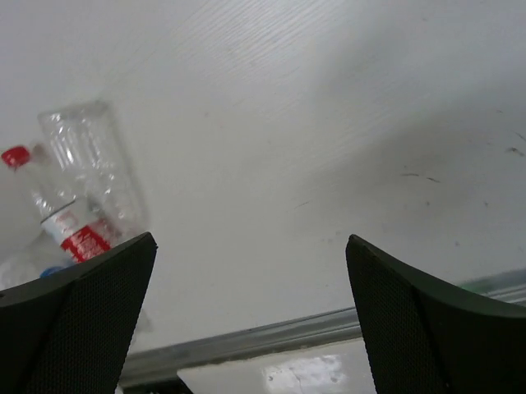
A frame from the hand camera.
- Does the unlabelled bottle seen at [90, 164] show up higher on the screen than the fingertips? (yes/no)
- Yes.
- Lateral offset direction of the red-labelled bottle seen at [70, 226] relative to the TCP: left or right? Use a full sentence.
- Measured against the claw, the red-labelled bottle seen at [70, 226] lies left.
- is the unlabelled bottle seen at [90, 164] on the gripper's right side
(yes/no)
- no
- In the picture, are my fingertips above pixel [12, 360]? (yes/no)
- Yes.
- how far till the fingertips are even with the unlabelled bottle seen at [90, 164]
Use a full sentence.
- Projected onto the approach axis, the distance from the fingertips to the unlabelled bottle seen at [90, 164] comes to 237 millimeters.
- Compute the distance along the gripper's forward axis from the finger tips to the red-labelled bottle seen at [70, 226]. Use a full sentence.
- Ignoring sideways offset, the red-labelled bottle seen at [70, 226] is ahead of the fingertips along the approach axis by 166 millimeters.
